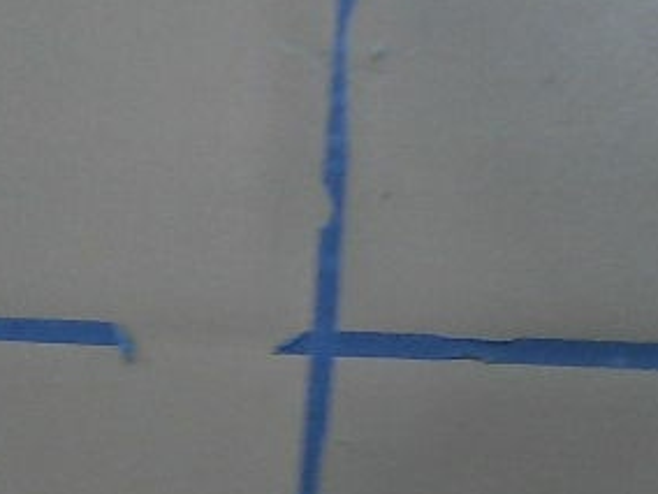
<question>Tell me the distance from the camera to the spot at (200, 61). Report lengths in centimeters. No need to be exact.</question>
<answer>45</answer>
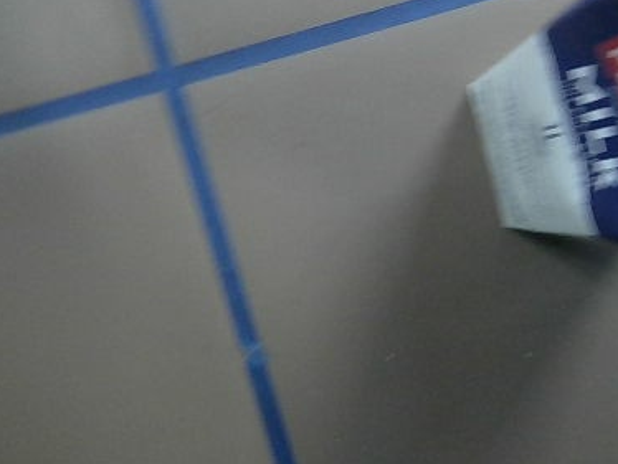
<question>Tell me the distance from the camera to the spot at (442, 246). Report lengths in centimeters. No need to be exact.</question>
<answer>36</answer>
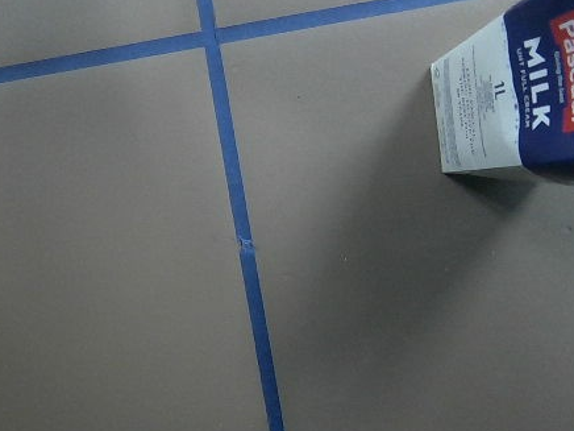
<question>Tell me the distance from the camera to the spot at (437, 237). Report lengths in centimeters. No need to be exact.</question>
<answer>40</answer>
